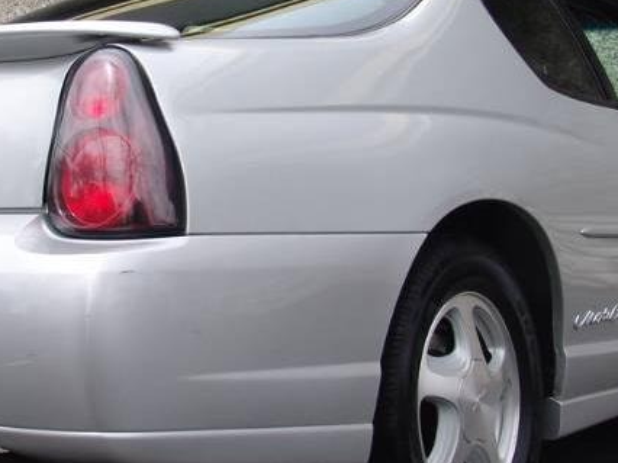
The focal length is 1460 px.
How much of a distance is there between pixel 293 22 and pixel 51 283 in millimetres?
905

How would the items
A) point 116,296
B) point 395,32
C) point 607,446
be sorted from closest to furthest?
point 116,296, point 395,32, point 607,446

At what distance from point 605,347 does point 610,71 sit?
808 millimetres

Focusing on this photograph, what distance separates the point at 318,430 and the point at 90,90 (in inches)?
30.8

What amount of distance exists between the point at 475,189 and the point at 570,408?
2.34 feet

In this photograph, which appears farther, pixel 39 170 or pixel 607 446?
pixel 607 446

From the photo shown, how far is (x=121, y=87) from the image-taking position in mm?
2689

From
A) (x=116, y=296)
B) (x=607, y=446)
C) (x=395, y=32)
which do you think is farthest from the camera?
(x=607, y=446)

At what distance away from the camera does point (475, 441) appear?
328cm

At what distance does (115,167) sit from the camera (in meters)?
2.65

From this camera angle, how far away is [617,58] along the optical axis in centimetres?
422

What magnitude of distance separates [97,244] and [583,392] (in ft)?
5.14

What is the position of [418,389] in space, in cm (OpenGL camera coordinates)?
(23, -33, -309)

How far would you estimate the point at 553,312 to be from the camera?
141 inches

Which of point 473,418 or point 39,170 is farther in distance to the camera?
point 473,418

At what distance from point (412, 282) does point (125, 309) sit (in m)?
0.74

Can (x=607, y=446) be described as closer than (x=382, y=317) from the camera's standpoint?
No

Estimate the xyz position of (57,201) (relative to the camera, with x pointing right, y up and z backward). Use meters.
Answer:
(-0.47, 0.06, -2.68)

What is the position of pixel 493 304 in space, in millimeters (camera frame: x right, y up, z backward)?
(417, -162, -3352)

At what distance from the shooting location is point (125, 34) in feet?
9.01

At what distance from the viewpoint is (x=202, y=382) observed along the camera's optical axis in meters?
2.66

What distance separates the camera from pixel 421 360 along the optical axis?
10.2 feet

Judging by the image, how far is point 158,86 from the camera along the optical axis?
2706 millimetres
